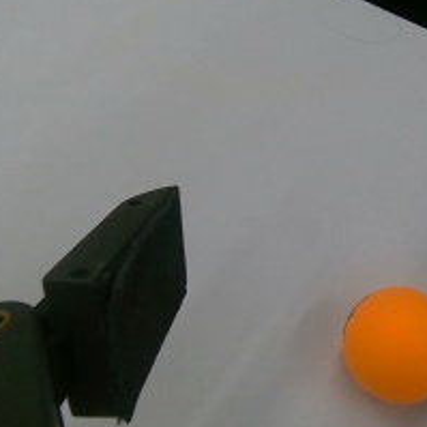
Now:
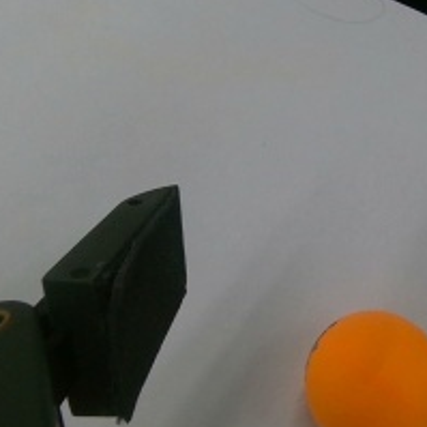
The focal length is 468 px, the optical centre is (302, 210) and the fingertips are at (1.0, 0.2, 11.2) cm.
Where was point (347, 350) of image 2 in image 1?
[378, 315]
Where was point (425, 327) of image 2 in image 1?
out of view
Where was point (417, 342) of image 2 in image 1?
out of view
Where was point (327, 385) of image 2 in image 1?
[362, 342]
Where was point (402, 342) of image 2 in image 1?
[422, 310]
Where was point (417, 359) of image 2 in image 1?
out of view
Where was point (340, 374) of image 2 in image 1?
[372, 333]
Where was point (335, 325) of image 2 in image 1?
[367, 298]
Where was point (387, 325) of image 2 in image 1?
[410, 298]
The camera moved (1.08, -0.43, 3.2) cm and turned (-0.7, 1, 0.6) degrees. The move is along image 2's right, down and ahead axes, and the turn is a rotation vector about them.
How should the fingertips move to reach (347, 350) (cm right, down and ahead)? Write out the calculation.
In image 1: (378, 315)
Lens distortion: small
With the camera's turn undone = (378, 315) rotated by (0.7, -1, -0.6) degrees = (371, 308)
Parallax in y = 308 - 350 = -42 px
Pixels from centre = 308 - 210 = 98 px
Depth = (focal length * move down - pixels from centre * move ahead) / parallax = (468 * (-0.43) - 98 * 3.2) / (-42) = (-201.24 - 313.6) / (-42) = -514.84 / (-42) = 12.3 cm
Right of the camera = (x - centre x) * depth / focal length = (347 - 302) * 12.3 / 468 = 1.2 cm
Down from the camera = (y - centre y) * depth / focal length = (350 - 210) * 12.3 / 468 = 3.7 cm
Offset = (right, down, depth) - fingertips = (1.2, 3.7, 12.3) - (1.0, 0.2, 11.2) = (0.2, 3.5, 1.1) cm
If I closed now, would that point be between the fingertips? no
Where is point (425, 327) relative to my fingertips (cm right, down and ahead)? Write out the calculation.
In image 1: out of view, so can't triangulate
Estimated depth ~ 16.8 cm
Right of the camera = (x - centre x) * depth / focal length = (425 - 302) * 16.8 / 468 = 4.4 cm
Down from the camera = (y - centre y) * depth / focal length = (327 - 210) * 16.8 / 468 = 4.2 cm
Offset = (right, down, depth) - fingertips = (4.4, 4.2, 16.8) - (1.0, 0.2, 11.2) = (3.4, 4.0, 5.6) cm
If I closed now, would that point be between the fingertips? no
